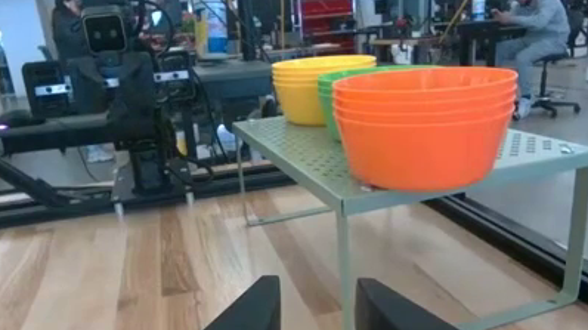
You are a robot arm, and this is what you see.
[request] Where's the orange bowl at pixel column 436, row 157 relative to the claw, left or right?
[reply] Right.
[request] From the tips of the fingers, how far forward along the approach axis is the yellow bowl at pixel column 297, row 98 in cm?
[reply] 44.3 centimeters.
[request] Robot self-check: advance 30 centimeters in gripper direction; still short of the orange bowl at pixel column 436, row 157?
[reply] No.
